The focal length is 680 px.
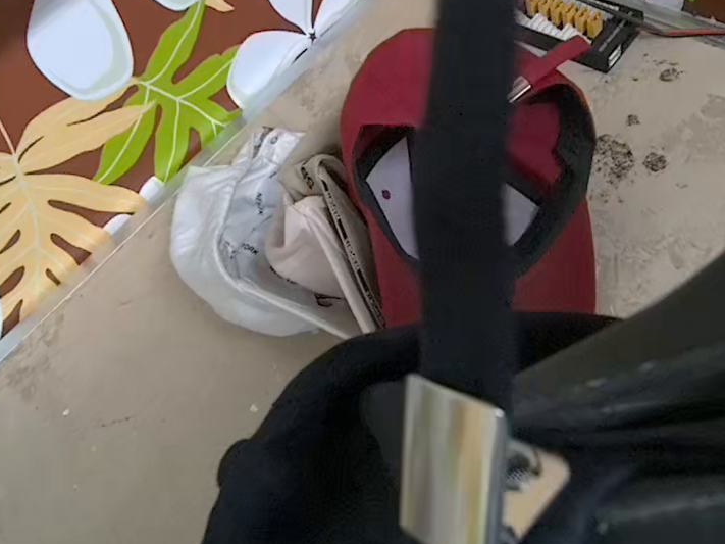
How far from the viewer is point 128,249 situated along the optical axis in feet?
2.204

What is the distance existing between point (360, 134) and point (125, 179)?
1.167ft

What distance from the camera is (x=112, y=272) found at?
666 millimetres

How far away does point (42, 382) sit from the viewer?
62.4 cm

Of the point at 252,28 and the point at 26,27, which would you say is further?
the point at 252,28

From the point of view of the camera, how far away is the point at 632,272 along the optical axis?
1.626ft

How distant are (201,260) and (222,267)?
0.036 meters

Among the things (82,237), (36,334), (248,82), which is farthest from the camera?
(248,82)

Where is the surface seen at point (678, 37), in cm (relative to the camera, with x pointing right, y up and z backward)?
(29.6, 20.5, -59.7)

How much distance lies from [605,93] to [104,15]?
1.451 ft

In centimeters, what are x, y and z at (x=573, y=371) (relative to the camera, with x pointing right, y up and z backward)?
(3.0, -1.3, -9.3)

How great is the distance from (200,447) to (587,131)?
365 mm

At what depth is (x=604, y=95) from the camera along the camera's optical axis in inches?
23.18

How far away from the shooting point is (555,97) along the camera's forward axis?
509 millimetres

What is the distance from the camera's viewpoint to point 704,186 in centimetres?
51.1

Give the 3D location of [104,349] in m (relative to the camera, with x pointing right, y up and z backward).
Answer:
(-0.212, -0.060, -0.620)

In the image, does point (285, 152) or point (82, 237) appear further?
point (82, 237)

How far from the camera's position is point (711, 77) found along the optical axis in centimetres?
56.2

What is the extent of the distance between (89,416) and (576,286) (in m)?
0.397

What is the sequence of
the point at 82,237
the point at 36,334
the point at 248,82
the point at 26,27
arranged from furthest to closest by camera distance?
the point at 248,82, the point at 82,237, the point at 36,334, the point at 26,27

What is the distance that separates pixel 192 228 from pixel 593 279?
316 millimetres

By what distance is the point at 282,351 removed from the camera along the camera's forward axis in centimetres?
55.9
